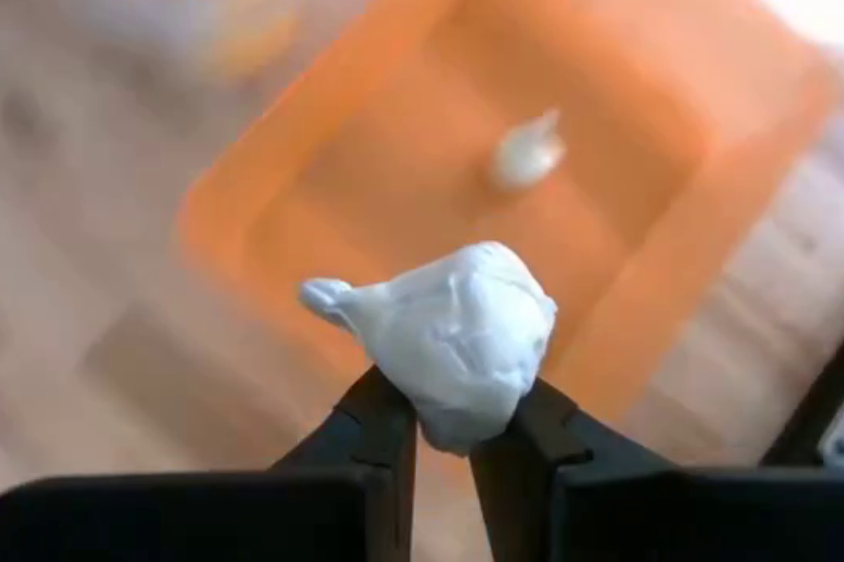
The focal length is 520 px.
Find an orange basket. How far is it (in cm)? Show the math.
Location: (709, 228)
Edges: (351, 25), (694, 309)
Apparent span = sqrt((694 - 351)**2 + (309 - 25)**2) = 445 px
Real span ~ 24.8 cm
Distance = focal length * real span / apparent span = 520 * 24.8 / 445 = 29.0 cm
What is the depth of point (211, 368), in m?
0.253
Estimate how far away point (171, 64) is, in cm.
26.4
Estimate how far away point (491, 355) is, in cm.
7.7
